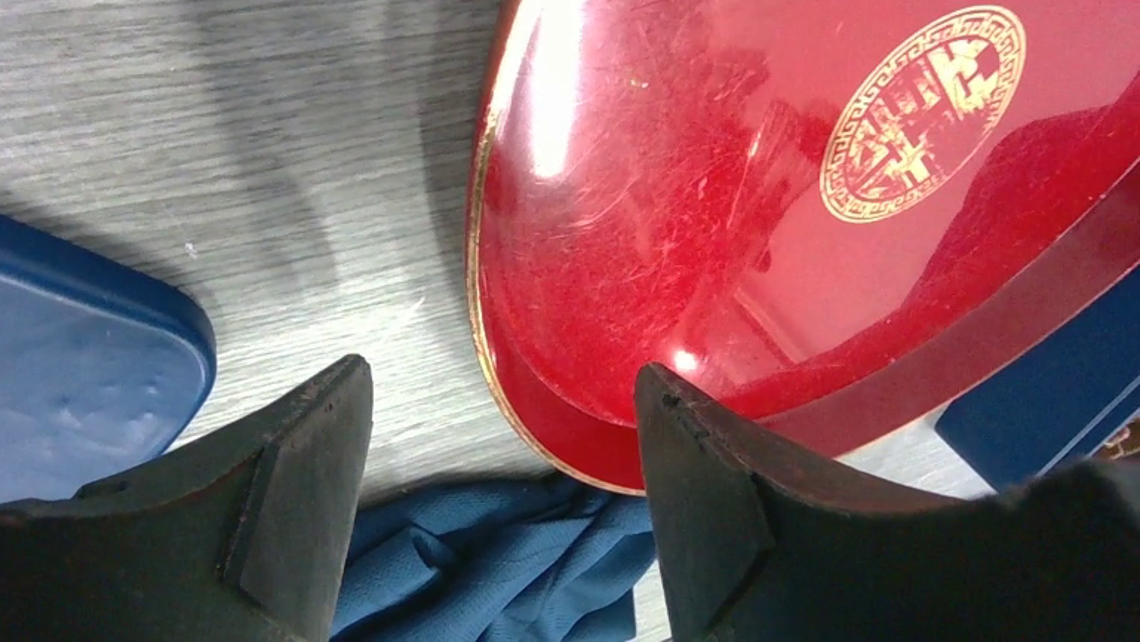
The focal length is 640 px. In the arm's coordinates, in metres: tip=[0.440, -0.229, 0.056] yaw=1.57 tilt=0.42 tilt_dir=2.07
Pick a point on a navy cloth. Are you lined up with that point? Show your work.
Navy cloth: at (491, 561)
Going straight down, the gripper lands at: (489, 346)
Offset right in the image ≈ -0.001 m
Offset up in the image ≈ -0.108 m
Image right, in the arm's axes = (cos(yaw), sin(yaw)) = (cos(1.57), sin(1.57)) = (0.001, 1.000)
Image up, in the arm's axes = (-sin(yaw), cos(yaw)) = (-1.000, 0.001)
Move = offset right × image right + offset up × image up = -0.001 × (0.001, 1.000) + (-0.108) × (-1.000, 0.001) = (0.108, -0.001) m
Goal = tip + move = (0.440, -0.229) + (0.108, -0.001) = (0.548, -0.230) m
Length of the move = √(0.108² + (-0.001)²) = 0.108 m
Lined up (within 0.02 m)? 0.108 ≥ 0.02, so no
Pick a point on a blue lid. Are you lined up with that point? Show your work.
Blue lid: at (51, 349)
Going straight down, the gripper lands at: (489, 346)
Offset right in the image ≈ -0.091 m
Offset up in the image ≈ 0.014 m
Image right, in the arm's axes = (cos(yaw), sin(yaw)) = (cos(1.57), sin(1.57)) = (0.001, 1.000)
Image up, in the arm's axes = (-sin(yaw), cos(yaw)) = (-1.000, 0.001)
Move = offset right × image right + offset up × image up = -0.091 × (0.001, 1.000) + 0.014 × (-1.000, 0.001) = (-0.014, -0.091) m
Goal = tip + move = (0.440, -0.229) + (-0.014, -0.091) = (0.426, -0.320) m
Length of the move = √((-0.014)² + (-0.091)²) = 0.092 m
Lined up (within 0.02 m)? 0.092 ≥ 0.02, so no
